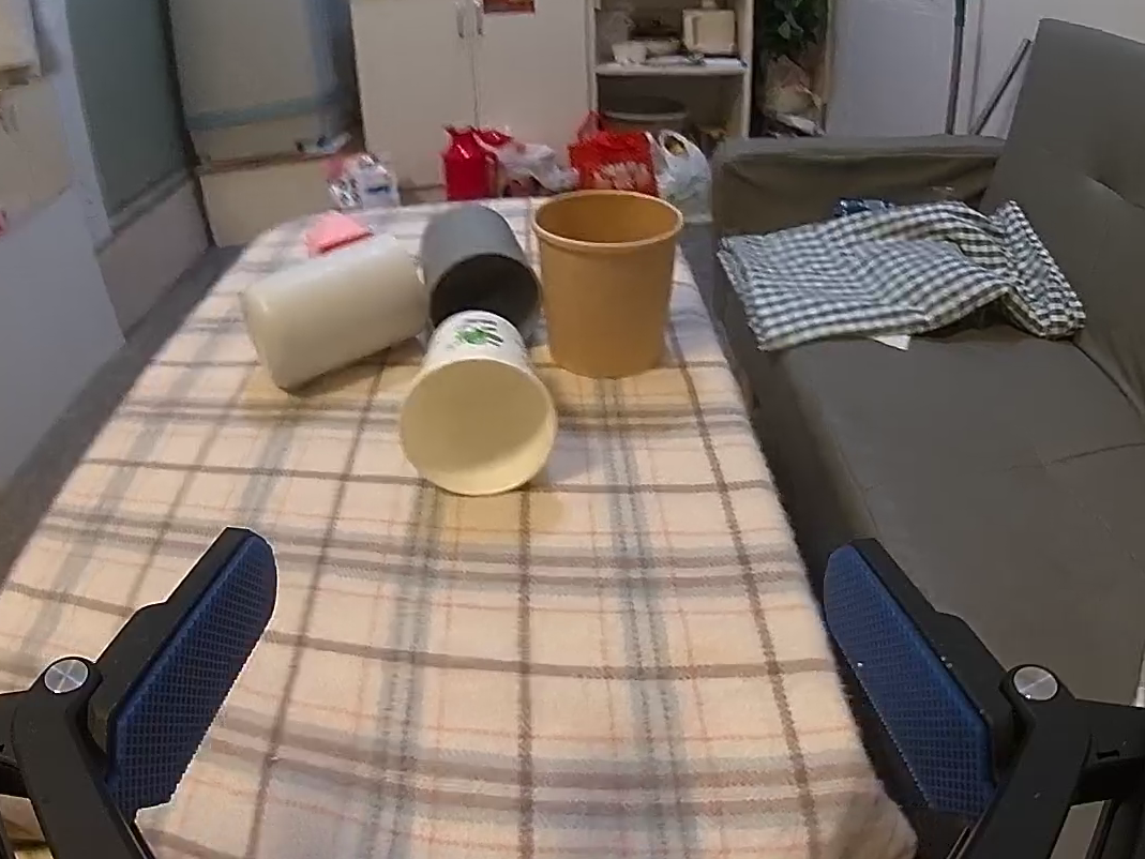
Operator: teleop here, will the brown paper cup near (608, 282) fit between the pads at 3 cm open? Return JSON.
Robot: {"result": false}
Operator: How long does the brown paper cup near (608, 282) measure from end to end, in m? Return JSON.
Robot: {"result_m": 0.122}
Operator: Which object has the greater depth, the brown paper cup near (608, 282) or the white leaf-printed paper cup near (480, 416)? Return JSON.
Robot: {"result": "brown paper cup"}
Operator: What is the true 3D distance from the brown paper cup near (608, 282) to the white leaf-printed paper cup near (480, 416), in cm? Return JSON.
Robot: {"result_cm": 10.6}
